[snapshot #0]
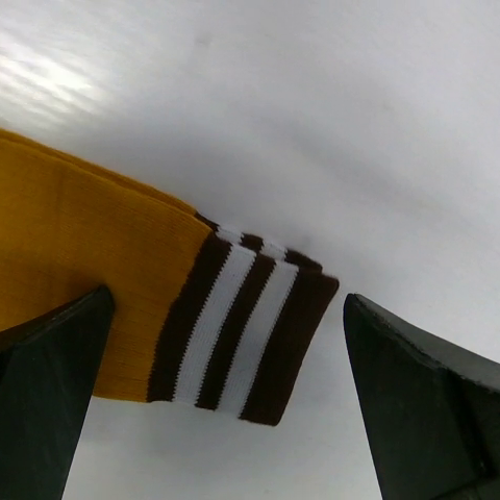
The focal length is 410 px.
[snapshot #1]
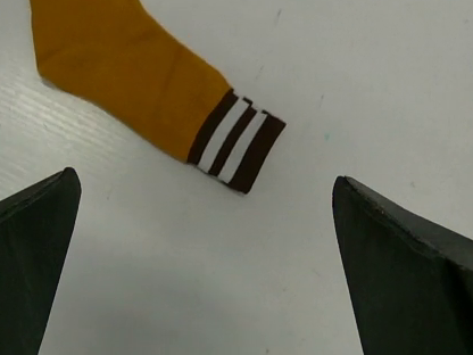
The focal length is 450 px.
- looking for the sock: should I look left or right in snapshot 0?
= left
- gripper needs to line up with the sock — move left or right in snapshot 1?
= left
